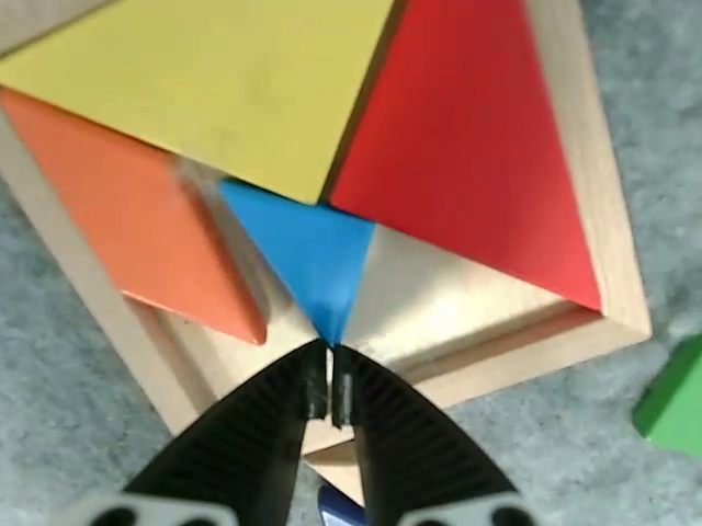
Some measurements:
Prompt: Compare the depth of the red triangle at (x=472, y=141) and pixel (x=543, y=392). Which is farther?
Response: Pixel (x=543, y=392)

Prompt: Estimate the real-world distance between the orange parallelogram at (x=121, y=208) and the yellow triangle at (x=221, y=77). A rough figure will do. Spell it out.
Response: Thirty-six millimetres

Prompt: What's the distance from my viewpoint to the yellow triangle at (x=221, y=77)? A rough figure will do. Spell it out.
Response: Ninety-five millimetres

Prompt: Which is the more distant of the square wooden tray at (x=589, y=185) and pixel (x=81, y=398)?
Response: Pixel (x=81, y=398)

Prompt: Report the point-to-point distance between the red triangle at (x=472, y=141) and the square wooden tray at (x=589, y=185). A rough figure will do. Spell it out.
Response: Twenty-seven millimetres

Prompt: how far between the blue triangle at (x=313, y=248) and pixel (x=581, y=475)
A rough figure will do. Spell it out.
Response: One hundred five millimetres

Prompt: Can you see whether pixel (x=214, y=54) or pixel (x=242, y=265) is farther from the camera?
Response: Pixel (x=242, y=265)

